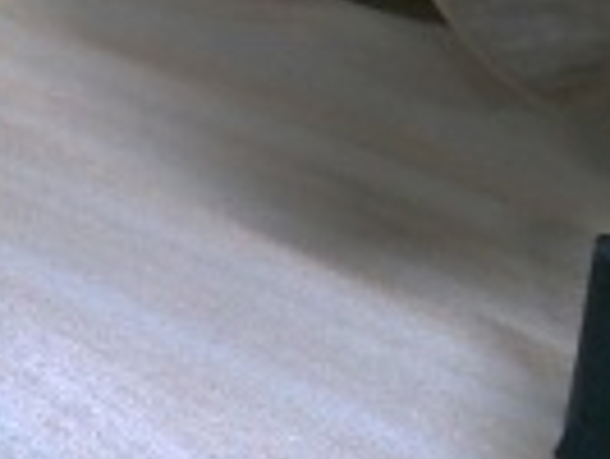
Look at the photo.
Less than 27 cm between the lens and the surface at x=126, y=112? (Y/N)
Y.
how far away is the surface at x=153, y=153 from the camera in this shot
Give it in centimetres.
Somewhere near 11.9 cm.
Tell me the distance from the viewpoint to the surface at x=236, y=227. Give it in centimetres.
Approximately 11.6 cm.
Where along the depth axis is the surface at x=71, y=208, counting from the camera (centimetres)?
It's 11.3 cm away.
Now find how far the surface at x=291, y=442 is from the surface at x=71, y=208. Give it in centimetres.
About 3.6 cm apart.
